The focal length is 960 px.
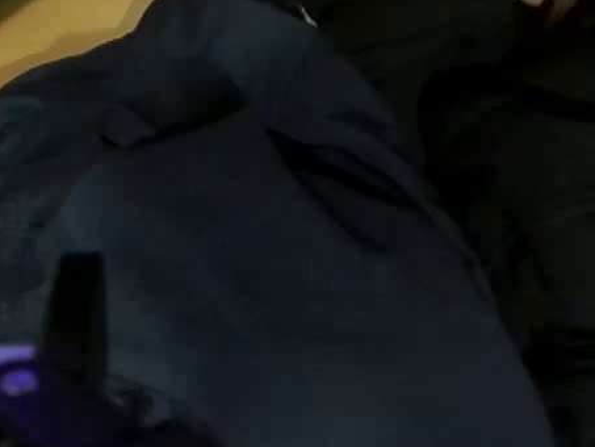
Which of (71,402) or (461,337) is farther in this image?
(461,337)

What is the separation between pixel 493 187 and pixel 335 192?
0.272 ft

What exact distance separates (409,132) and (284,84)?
0.08 meters

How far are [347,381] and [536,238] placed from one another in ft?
0.39

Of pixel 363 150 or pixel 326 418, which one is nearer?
pixel 326 418

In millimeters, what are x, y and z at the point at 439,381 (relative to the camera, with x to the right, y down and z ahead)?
(66, 75, 470)

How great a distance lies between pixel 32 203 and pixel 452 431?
25.0 centimetres

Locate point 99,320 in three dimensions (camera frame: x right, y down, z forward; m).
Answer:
(-0.029, 0.014, 0.137)

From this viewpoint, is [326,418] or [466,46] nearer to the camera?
[326,418]

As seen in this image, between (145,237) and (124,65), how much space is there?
0.604ft

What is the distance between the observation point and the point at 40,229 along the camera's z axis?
49.9 centimetres

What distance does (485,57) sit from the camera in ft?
1.84

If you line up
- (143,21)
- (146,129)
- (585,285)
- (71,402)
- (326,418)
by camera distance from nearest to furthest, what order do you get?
(71,402) → (326,418) → (585,285) → (146,129) → (143,21)

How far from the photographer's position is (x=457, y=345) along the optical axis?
18.66 inches

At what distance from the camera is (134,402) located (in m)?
0.49

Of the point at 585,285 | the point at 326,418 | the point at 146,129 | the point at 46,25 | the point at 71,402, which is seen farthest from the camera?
the point at 46,25

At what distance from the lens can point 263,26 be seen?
52.4 centimetres

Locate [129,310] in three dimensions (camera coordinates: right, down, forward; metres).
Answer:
(-0.081, 0.042, 0.460)

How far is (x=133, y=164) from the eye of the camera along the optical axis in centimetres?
46.2

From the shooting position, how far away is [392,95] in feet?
1.82

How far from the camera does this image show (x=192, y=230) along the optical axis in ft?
1.50

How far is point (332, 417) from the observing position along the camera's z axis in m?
0.46

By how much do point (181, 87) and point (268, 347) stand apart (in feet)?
0.60
